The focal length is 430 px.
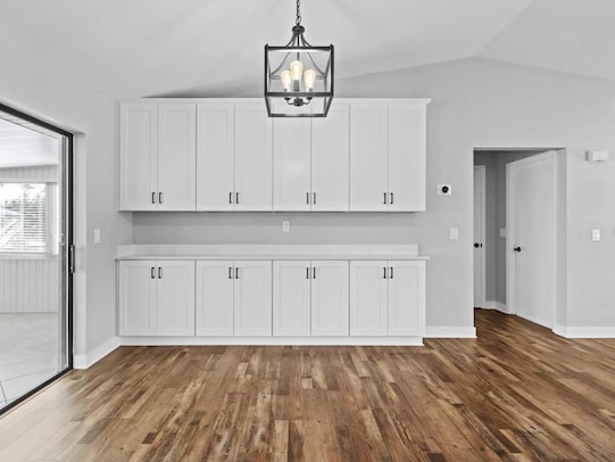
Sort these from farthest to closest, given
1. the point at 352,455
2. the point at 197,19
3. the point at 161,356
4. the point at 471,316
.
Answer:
the point at 471,316 → the point at 161,356 → the point at 197,19 → the point at 352,455

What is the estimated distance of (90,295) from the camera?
389 centimetres

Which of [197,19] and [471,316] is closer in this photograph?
[197,19]

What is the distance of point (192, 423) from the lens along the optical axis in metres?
2.69

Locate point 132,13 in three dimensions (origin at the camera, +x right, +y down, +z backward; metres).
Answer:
(-1.27, -1.58, -3.04)

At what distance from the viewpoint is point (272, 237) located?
5.00 meters

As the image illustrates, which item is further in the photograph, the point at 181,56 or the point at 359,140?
the point at 359,140

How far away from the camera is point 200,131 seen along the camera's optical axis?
4603 millimetres

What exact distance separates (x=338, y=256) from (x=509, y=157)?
3.29m

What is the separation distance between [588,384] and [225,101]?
4269 millimetres

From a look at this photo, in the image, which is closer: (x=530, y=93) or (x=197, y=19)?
(x=197, y=19)

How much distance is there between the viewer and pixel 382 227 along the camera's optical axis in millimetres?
5046

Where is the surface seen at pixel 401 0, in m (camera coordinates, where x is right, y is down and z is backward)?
(0.79, -1.94, -3.60)

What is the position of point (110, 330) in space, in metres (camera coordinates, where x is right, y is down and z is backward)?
(-2.04, 1.03, -4.33)

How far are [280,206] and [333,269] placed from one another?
90 cm

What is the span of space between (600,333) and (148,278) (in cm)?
514

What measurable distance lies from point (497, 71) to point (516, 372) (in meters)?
3.39

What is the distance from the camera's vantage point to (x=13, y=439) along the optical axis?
8.04 ft

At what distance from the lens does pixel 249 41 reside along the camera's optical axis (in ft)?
12.7

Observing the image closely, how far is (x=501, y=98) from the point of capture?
5.09 m

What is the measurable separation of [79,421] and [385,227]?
359 centimetres

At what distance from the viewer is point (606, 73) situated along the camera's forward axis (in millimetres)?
4933

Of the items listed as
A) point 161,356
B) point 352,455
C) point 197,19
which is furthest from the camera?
point 161,356
